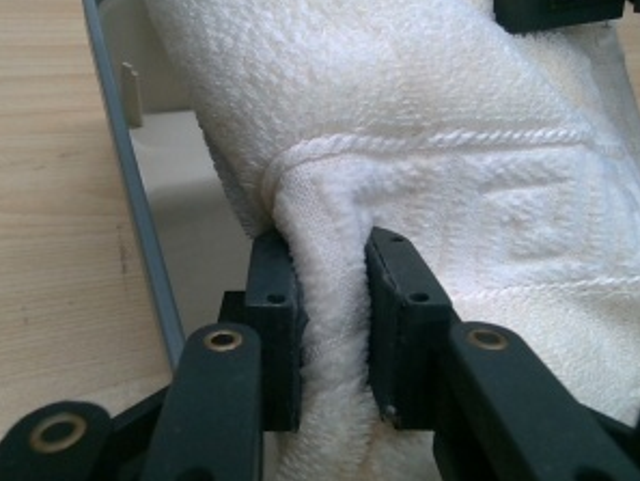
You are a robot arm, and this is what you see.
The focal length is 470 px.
**If I'm looking through this camera, how far away is pixel [533, 121]?**
13.7 centimeters

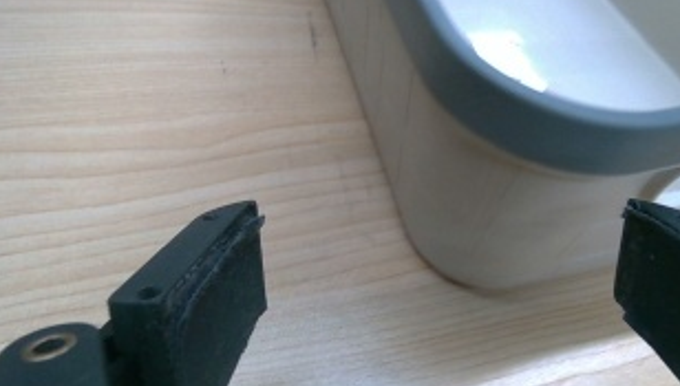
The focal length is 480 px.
**If I'm looking through this camera, how far away is pixel [440, 190]?**
13.4 centimeters

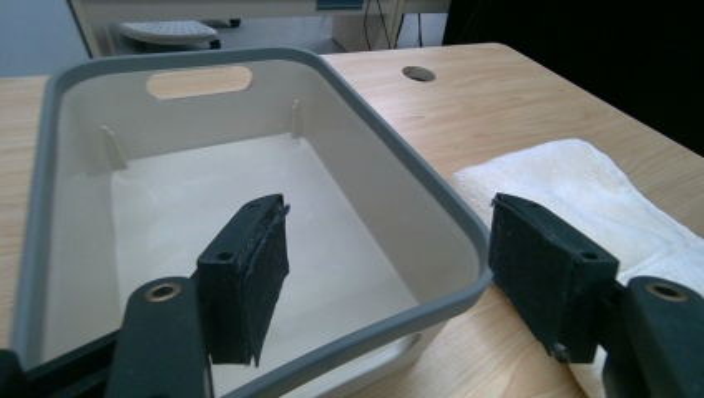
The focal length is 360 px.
**If I'm looking through this camera, how far away is pixel [410, 65]?**
54.2 centimeters

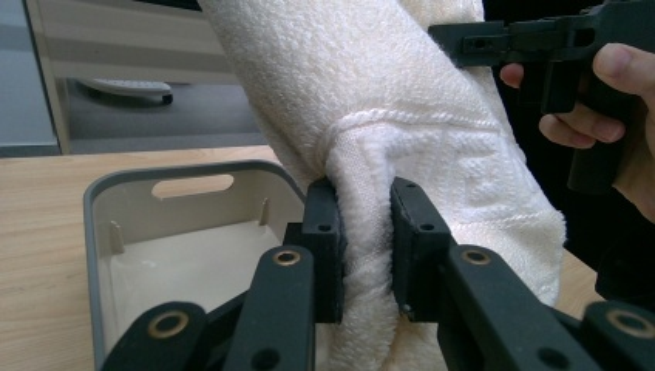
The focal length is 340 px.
**If I'm looking through this camera, how far away is pixel [249, 82]?**
12.2 centimeters

